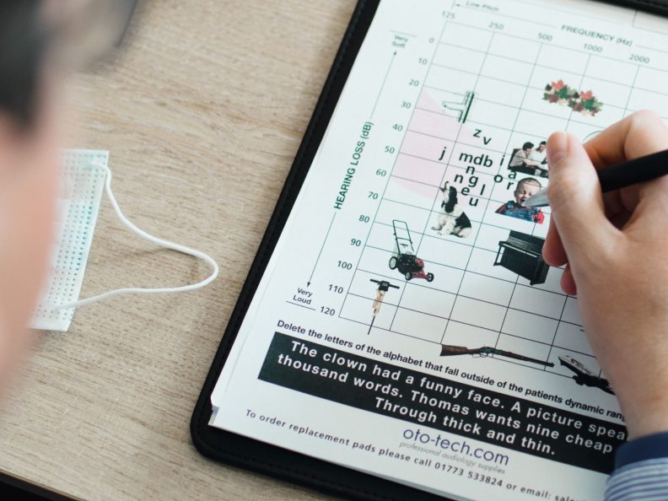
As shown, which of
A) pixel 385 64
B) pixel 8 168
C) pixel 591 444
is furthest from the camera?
pixel 385 64

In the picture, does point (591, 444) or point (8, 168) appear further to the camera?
point (591, 444)

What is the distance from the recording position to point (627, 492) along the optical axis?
611mm

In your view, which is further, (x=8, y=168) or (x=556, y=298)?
(x=556, y=298)

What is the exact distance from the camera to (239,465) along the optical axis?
0.66 meters

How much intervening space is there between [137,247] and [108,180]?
0.06 metres

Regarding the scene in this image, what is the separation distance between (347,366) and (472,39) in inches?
9.7

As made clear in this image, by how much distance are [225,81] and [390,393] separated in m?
0.26

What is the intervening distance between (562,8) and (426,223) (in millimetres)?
187

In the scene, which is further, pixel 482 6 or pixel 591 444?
pixel 482 6

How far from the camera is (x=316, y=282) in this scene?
70 cm

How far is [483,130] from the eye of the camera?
2.42 feet

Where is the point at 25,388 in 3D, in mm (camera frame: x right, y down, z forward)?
(-193, 86, 691)

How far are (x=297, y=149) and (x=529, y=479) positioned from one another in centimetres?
26

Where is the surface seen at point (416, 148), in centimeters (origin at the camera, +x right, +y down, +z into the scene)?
(5, -7, 74)

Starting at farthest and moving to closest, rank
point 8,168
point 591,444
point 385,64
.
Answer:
point 385,64 → point 591,444 → point 8,168

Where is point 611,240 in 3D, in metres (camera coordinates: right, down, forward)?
(0.16, -0.01, 0.66)

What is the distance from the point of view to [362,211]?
0.72m

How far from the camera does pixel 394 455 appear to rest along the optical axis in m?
0.65

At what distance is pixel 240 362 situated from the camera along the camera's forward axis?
69 cm

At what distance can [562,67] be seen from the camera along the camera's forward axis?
756 millimetres

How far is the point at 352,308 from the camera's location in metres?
0.69

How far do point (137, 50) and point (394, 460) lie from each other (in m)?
0.35
